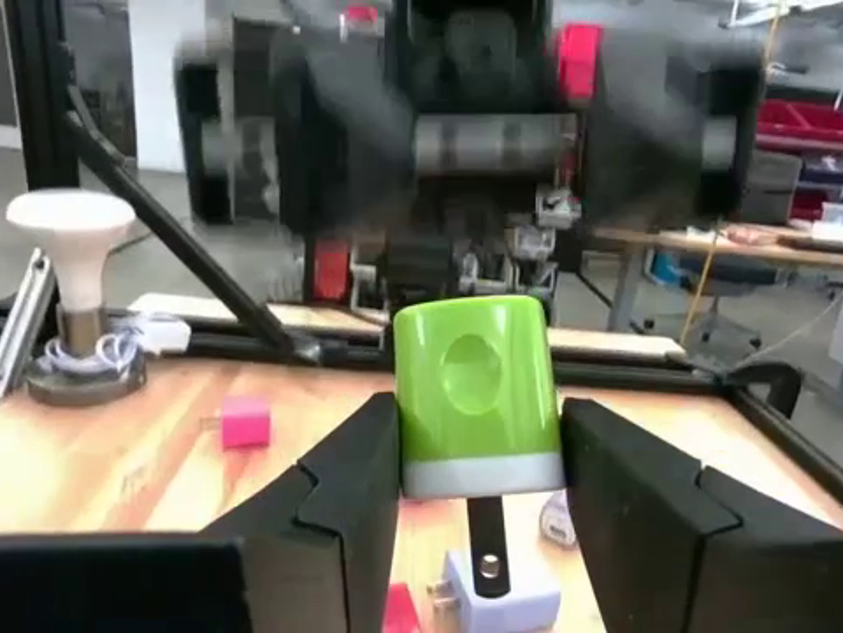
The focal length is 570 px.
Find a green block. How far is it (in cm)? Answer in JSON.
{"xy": [476, 389], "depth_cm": 9.9}
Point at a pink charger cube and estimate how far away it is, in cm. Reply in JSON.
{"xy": [246, 412], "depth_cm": 45.7}
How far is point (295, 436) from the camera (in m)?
0.48
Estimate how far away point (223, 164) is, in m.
0.18
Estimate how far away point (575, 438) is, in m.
0.09
